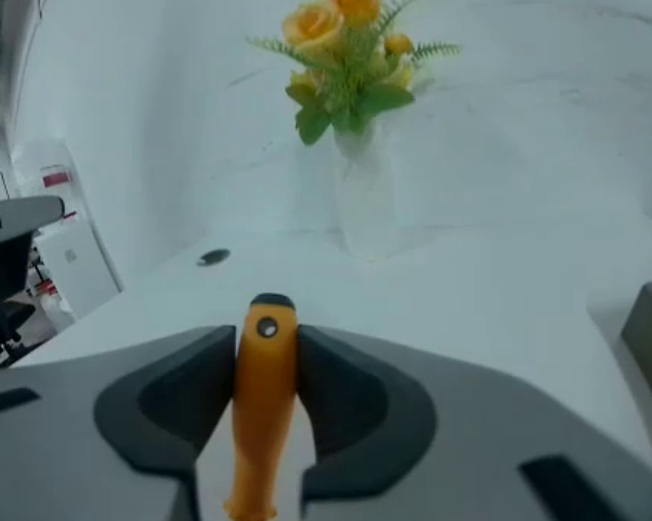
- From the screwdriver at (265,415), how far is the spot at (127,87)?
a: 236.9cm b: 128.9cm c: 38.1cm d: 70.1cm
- d
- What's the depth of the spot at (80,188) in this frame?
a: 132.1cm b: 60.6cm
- b
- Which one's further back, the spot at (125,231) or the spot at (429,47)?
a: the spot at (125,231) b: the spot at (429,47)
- a
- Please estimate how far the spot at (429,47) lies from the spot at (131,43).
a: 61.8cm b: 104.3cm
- a
